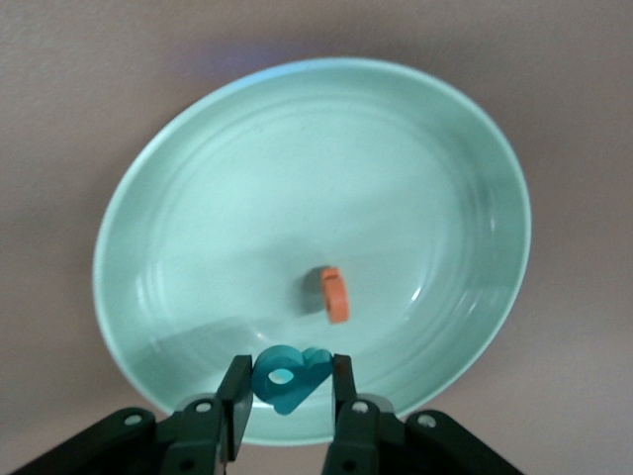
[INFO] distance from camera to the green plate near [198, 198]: 16.2 cm
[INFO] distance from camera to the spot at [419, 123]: 16.3 cm
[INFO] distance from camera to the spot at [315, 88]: 14.6 cm
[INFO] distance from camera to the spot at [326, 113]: 15.7 cm
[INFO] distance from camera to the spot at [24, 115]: 14.5 cm
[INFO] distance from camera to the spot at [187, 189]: 15.8 cm
